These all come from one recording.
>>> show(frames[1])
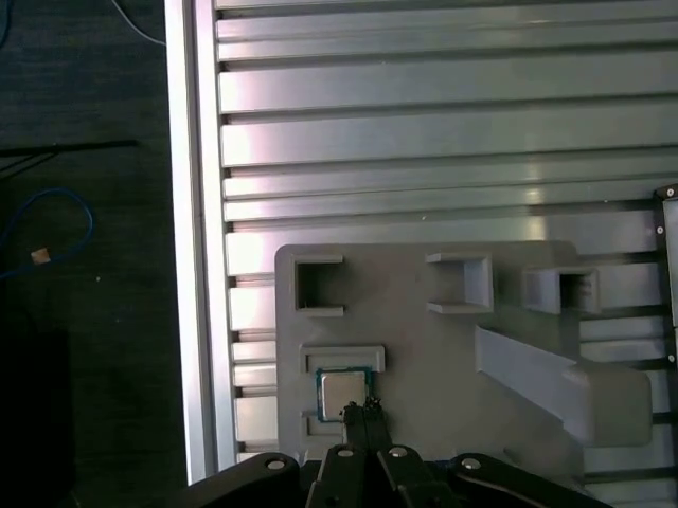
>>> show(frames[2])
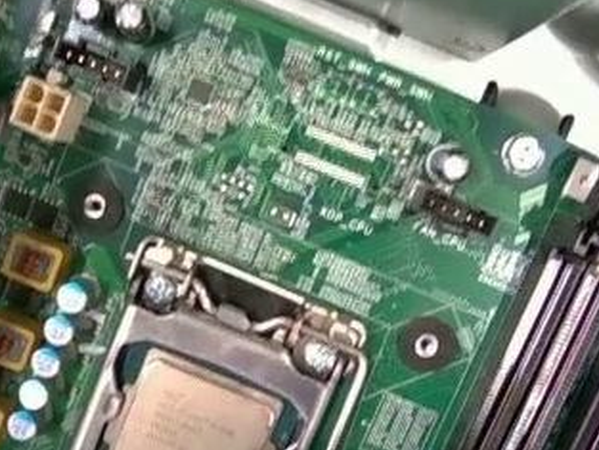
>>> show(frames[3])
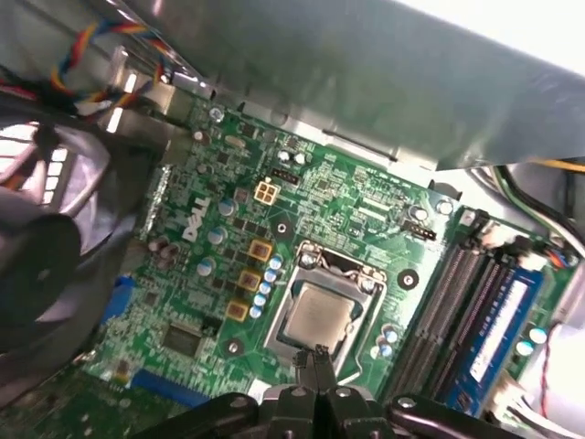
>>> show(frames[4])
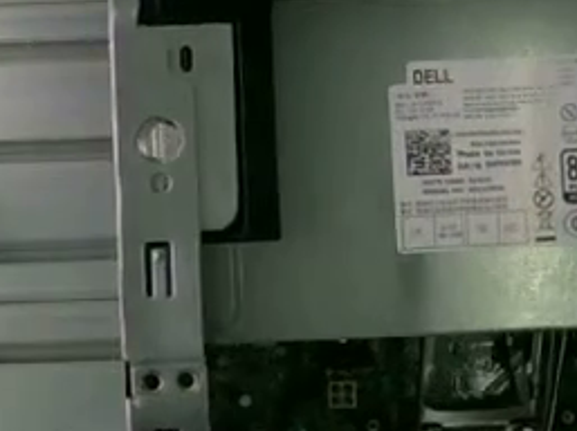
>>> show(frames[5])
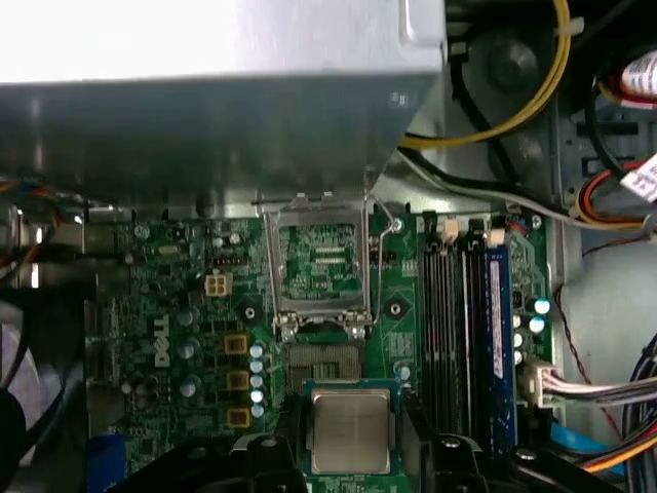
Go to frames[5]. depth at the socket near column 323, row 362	208 mm.
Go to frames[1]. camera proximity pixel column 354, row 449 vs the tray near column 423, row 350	Pixel column 354, row 449.
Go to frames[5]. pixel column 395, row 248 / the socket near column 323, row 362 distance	70 mm.
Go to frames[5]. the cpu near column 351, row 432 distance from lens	151 mm.
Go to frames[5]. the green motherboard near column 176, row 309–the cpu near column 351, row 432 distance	113 mm.
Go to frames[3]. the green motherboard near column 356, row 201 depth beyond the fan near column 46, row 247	93 mm.
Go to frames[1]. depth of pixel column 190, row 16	312 mm.
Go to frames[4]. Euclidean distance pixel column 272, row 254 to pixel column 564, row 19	84 mm.
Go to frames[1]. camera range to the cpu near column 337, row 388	281 mm.
